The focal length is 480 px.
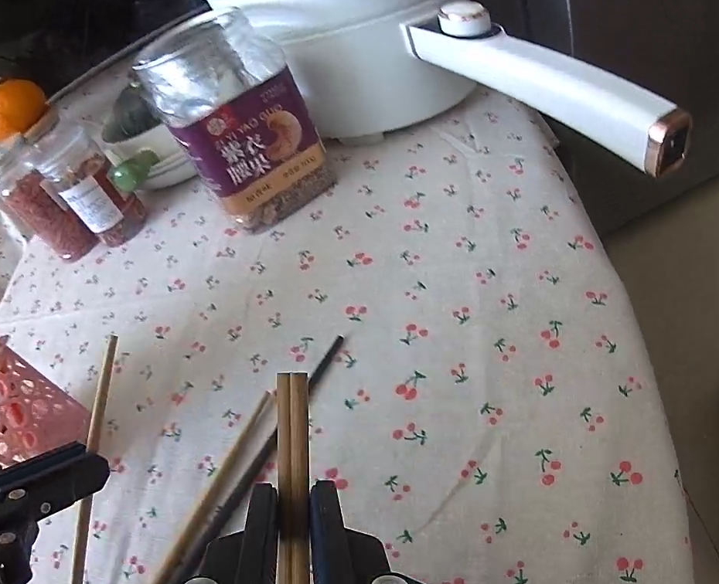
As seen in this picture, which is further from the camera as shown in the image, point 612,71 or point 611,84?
point 612,71

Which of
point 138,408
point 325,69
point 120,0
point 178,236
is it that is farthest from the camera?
point 120,0

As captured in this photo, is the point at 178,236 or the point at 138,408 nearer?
the point at 138,408

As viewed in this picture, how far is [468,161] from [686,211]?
552mm

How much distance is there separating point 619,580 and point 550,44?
47.7 centimetres

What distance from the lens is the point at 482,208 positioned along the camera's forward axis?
1.079 ft

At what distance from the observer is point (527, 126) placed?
0.378 m

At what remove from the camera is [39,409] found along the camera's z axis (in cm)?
24.9

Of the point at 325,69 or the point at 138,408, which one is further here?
the point at 325,69

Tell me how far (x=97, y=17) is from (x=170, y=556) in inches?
23.97

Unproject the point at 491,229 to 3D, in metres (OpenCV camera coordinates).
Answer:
(0.090, -0.044, 0.315)

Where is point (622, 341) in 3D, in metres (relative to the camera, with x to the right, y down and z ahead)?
(0.148, 0.021, 0.237)

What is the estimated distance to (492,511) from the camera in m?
0.199

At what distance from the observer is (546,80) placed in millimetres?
242

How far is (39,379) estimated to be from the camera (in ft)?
0.831

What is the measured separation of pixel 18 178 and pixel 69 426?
253 mm

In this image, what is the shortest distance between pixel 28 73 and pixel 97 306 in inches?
14.69

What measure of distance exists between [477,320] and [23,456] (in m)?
0.290

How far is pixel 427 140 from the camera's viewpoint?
39.4cm

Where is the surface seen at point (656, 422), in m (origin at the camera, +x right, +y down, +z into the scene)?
(0.154, 0.058, 0.202)

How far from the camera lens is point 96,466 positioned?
0.172 meters

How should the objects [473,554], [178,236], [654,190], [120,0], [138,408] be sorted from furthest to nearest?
[654,190], [120,0], [178,236], [138,408], [473,554]

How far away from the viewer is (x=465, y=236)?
317 mm
